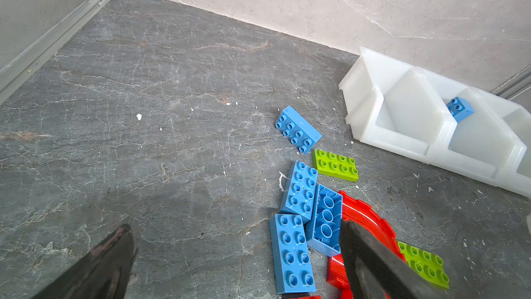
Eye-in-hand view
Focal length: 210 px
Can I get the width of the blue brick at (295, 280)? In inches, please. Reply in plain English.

1.4 inches wide.

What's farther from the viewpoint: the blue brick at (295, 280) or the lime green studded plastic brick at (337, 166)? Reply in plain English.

Looks like the lime green studded plastic brick.

